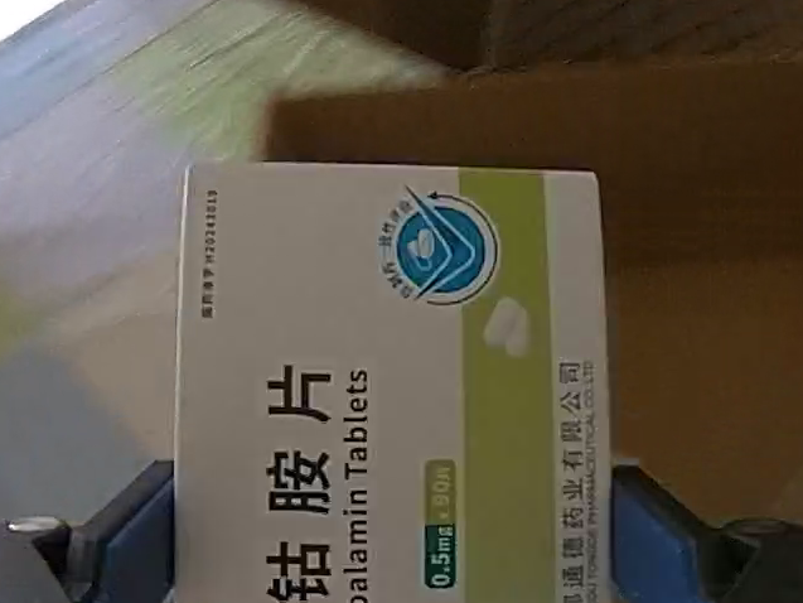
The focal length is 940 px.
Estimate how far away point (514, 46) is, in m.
1.070
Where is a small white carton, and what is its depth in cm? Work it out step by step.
Pixel: (392, 339)
Endpoints: (176, 460), (609, 466)
Size in the image = sqrt((609 - 176)^2 + (466 - 460)^2) = 433 px
Actual size ≈ 6.7 cm
Depth = focal length * actual size / size in the image = 940 * 6.7 / 433 = 14.5 cm
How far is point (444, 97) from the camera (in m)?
0.392
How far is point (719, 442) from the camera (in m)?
0.397
